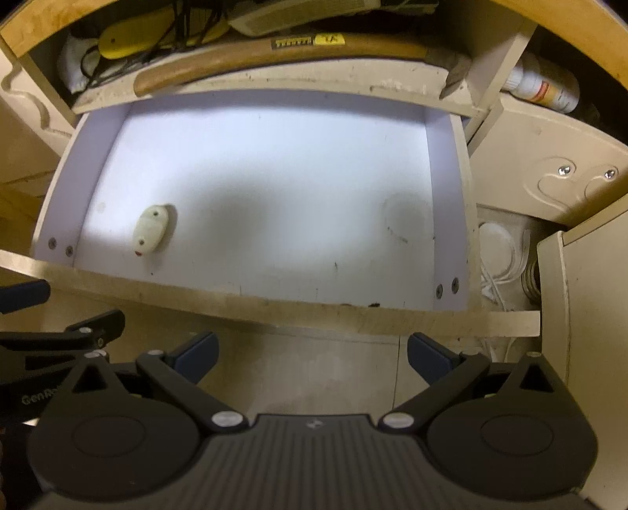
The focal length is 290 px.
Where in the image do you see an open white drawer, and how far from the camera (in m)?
[448,188], 0.239 m

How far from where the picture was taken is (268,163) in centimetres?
28.9

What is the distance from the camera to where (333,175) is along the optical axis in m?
0.284

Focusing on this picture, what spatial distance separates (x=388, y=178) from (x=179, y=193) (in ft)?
0.722

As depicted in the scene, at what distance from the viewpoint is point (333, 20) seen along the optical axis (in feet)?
0.721

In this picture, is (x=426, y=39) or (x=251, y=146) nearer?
(x=426, y=39)

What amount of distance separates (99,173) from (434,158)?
15.91 inches

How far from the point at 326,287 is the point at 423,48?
0.249 metres

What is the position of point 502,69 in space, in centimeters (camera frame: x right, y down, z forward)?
(15.5, -15.9, 15.9)

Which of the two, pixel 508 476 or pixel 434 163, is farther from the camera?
pixel 434 163

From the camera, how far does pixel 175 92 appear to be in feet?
0.743

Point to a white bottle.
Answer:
[545, 88]

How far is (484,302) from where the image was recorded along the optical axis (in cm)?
34.5

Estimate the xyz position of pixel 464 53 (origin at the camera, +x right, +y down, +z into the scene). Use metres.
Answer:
(0.148, -0.206, 0.199)

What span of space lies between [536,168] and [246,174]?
1.017ft

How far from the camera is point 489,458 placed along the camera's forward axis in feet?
0.123

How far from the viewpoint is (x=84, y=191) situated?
0.266 m

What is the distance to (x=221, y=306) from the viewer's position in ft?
0.565

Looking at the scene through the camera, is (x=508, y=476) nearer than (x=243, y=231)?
Yes
